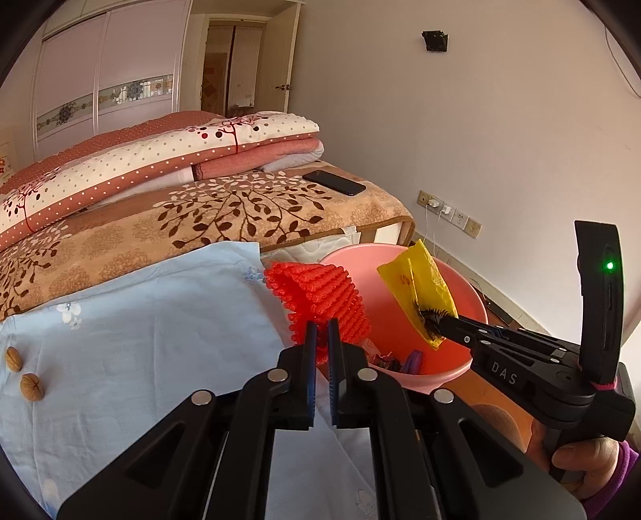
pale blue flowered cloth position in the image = <152, 344>
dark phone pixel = <335, 183>
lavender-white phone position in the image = No lavender-white phone visible.
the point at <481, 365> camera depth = 114 millimeters.
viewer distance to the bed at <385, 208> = 549 millimeters.
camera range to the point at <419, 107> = 1132 millimeters.
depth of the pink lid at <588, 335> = No pink lid visible.
